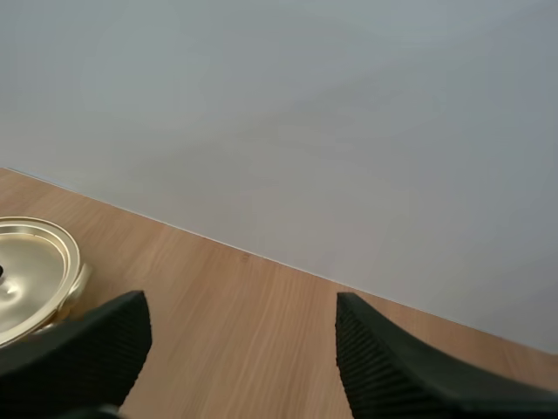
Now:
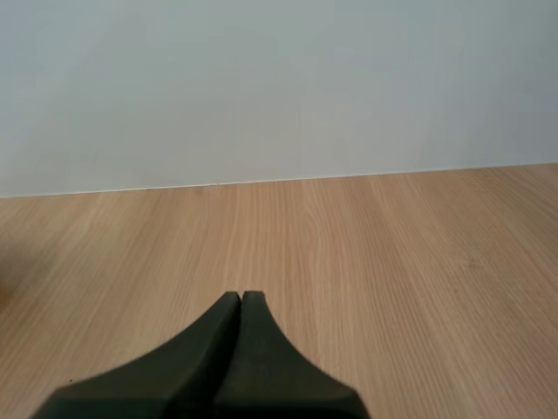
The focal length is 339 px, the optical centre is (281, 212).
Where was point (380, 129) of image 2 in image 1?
[411, 275]
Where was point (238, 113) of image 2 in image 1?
[300, 221]
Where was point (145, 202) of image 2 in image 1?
[200, 252]
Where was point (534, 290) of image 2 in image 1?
out of view
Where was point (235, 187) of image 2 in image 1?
[276, 264]
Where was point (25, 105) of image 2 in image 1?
[133, 150]
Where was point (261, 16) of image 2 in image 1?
[349, 173]
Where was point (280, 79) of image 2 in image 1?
[344, 215]
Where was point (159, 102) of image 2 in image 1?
[240, 190]
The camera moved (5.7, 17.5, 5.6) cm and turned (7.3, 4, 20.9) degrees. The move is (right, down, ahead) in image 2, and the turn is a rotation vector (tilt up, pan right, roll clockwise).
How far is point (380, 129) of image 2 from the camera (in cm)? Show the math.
Match in image 1: (411, 275)
Lens distortion: small
Corrected for the turn = (411, 275) rotated by (-7.3, -4, -20.9) degrees = (409, 271)
Parallax in y = 271 - 129 = 142 px
Pixels from centre = 271 - 212 = 59 px
Depth = (focal length · move down - pixels from centre · move ahead) / parallax = (339 · 17.5 - 59 · 5.6) / 142 = (5932.5 - 330.4) / 142 = 5602.1 / 142 = 39.5 cm
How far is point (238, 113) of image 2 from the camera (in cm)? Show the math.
Match in image 1: (300, 221)
Lens distortion: small
Corrected for the turn = (300, 221) rotated by (-7.3, -4, -20.9) degrees = (287, 260)
Parallax in y = 260 - 113 = 147 px
Pixels from centre = 260 - 212 = 48 px
Depth = (focal length · move down - pixels from centre · move ahead) / parallax = (339 · 17.5 - 48 · 5.6) / 147 = (5932.5 - 268.8) / 147 = 5663.7 / 147 = 38.5 cm
